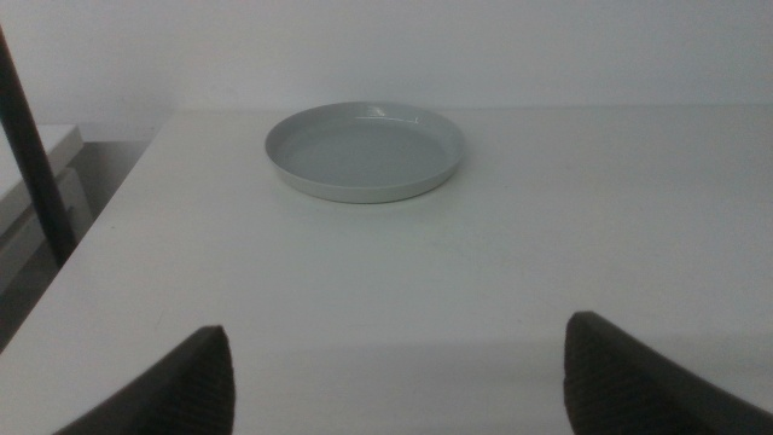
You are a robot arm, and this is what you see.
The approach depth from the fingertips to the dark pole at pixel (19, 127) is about 25.9 cm.
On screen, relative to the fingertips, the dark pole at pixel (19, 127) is higher.
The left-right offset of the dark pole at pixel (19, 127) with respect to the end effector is 24.5 cm to the left.
